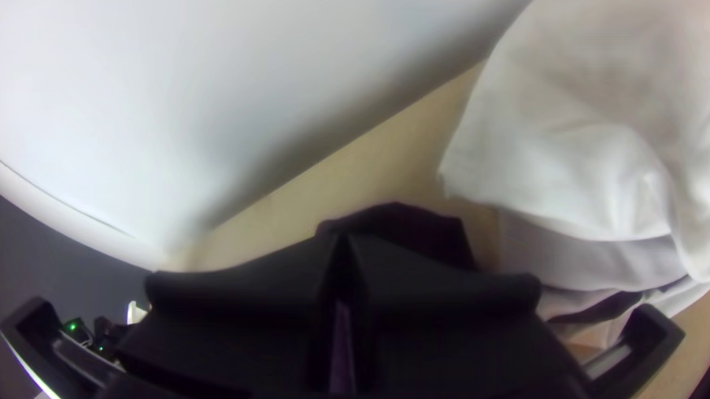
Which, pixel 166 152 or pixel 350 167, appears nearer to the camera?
pixel 350 167

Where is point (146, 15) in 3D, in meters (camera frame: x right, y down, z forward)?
(-0.317, -0.265, 0.261)

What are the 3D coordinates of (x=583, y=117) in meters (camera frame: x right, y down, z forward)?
(0.099, -0.031, 0.086)

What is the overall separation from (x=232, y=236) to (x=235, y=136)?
0.22 meters

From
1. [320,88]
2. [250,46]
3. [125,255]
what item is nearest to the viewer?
[250,46]

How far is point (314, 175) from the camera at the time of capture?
1.155ft

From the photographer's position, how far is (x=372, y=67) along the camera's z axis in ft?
1.41

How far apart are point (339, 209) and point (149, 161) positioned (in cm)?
55.0

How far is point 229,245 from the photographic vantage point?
16.67 inches

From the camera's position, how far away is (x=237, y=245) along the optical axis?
1.335ft

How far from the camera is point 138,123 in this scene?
1.439ft

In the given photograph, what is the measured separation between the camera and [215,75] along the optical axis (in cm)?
39.2

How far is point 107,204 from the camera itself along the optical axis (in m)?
0.69

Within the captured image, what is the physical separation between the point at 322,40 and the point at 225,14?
15.6cm

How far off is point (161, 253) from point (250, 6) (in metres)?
1.23

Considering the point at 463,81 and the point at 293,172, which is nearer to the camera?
the point at 463,81

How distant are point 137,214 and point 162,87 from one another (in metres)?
0.61

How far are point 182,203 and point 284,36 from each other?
61.3cm

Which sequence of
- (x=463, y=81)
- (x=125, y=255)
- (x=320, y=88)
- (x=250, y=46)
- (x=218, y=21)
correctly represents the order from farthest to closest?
(x=125, y=255) > (x=320, y=88) > (x=250, y=46) > (x=218, y=21) > (x=463, y=81)

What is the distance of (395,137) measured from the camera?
0.29 meters

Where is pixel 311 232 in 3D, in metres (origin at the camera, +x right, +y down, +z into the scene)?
(-0.050, 0.038, 0.319)

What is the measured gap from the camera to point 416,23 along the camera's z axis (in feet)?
1.20

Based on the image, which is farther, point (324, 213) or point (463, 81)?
point (324, 213)
